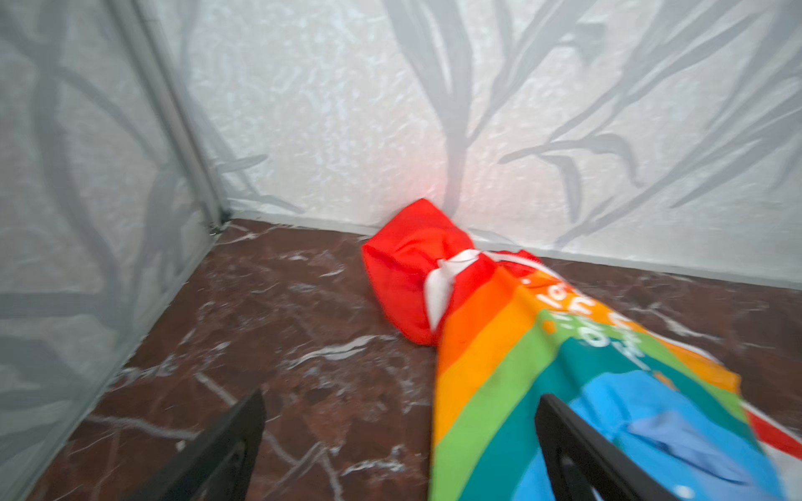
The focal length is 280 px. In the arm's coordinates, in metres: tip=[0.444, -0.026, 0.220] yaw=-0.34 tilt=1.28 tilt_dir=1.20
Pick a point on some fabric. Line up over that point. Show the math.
Fabric: pixel (524, 338)
Where the gripper would land: below the picture
Offset right in the picture: about 0.166 m
Offset up in the picture: about 0.135 m
Picture right, in the arm's axes = (cos(yaw), sin(yaw)) = (cos(-0.34), sin(-0.34)) = (0.943, -0.333)
Picture up, in the arm's axes = (-sin(yaw), cos(yaw)) = (0.333, 0.943)
Move = offset right * picture right + offset up * picture up = 0.166 * (0.943, -0.333) + 0.135 * (0.333, 0.943) = (0.201, 0.072) m
Goal = tip + move = (0.444, -0.026) + (0.201, 0.072) = (0.645, 0.046) m
Distance to move = sqrt(0.201^2 + 0.072^2) = 0.214 m
Lined up already (within 0.02 m)? 0.214 >= 0.02, so no
